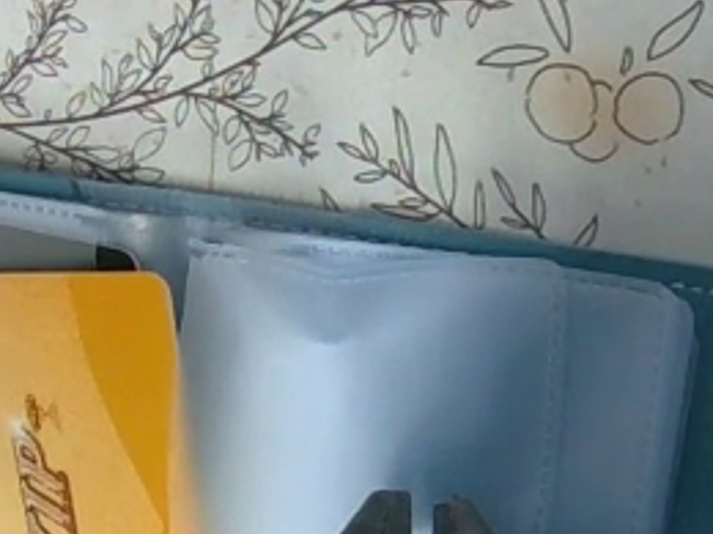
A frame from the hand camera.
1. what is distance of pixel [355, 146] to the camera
~0.156 m
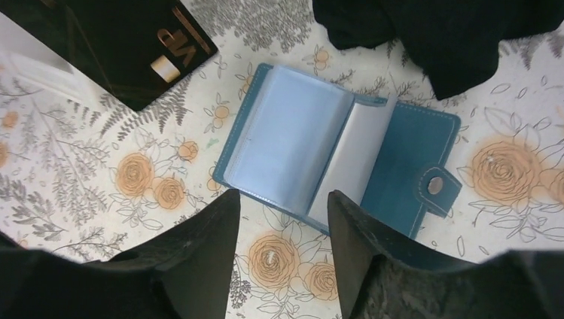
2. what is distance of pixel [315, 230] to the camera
~0.240 m
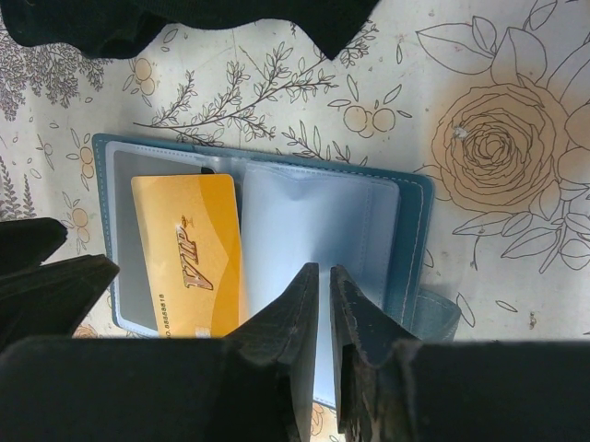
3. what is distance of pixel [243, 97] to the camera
~0.163 m
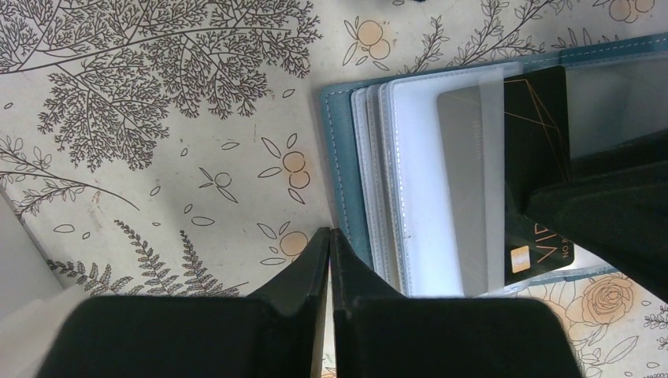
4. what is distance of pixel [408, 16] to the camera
~0.136 m
